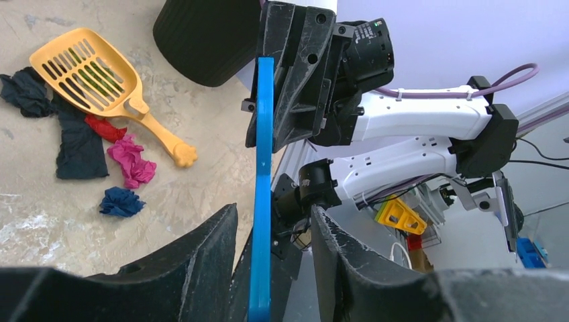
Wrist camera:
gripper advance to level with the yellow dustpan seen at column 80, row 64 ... 0.290 m.
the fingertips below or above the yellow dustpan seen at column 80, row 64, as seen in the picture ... Below.
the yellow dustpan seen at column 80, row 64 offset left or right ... 0.283 m to the left.
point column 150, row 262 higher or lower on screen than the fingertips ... Lower.
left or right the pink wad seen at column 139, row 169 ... Left.
